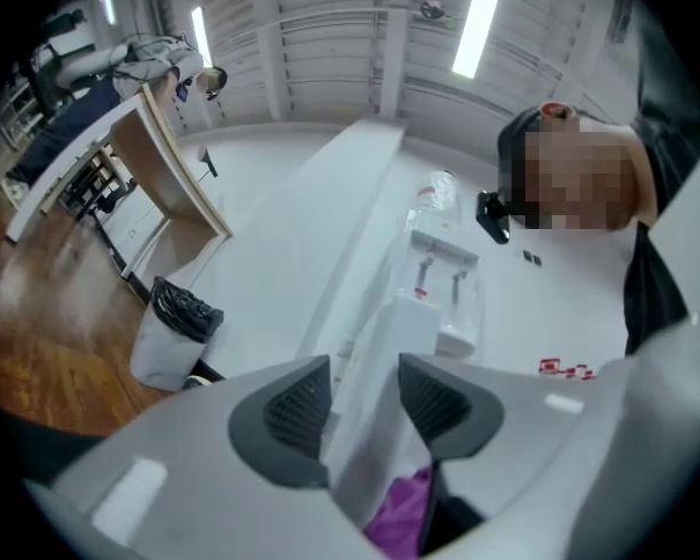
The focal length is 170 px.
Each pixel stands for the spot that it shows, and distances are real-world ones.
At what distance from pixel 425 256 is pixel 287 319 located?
482 mm

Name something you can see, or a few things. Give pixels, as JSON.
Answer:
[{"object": "cloth", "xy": [399, 522]}]

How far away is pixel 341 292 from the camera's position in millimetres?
772

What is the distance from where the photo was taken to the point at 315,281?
0.62 meters

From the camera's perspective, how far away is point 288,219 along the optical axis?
753mm

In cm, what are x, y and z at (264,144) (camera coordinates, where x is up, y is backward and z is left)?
(143.0, -144.9, 91.9)

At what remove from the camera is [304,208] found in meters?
0.79

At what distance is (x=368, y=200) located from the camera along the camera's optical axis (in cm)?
86.7

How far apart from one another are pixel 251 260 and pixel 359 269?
476 millimetres

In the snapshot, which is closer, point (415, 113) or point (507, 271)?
point (507, 271)

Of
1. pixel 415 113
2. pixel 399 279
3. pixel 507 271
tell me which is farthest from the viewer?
pixel 415 113

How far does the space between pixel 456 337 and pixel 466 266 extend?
0.26 m

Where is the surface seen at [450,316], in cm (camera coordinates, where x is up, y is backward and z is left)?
(-10.2, -43.4, -27.3)

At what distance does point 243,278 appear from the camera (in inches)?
24.13

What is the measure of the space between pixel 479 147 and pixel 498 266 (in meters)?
1.59

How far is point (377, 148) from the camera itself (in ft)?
3.69

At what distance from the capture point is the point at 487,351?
2.396ft
